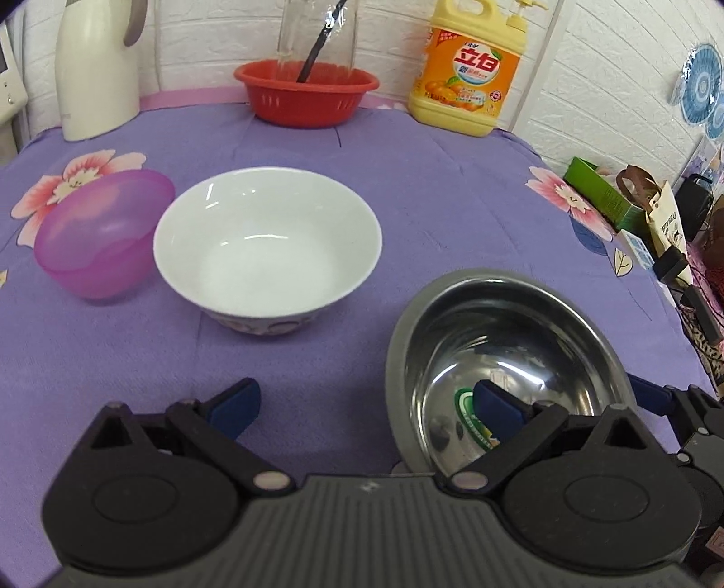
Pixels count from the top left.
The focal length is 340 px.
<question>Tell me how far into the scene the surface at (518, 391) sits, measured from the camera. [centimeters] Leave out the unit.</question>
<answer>16.7</answer>
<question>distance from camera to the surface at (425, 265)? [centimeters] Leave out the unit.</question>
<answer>23.7</answer>
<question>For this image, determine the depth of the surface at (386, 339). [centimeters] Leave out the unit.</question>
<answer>18.8</answer>
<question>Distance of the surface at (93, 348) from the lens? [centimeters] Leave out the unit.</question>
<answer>13.8</answer>
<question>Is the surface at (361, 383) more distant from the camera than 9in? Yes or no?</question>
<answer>No</answer>
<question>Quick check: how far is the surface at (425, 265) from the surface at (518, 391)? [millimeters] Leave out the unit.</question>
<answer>110</answer>
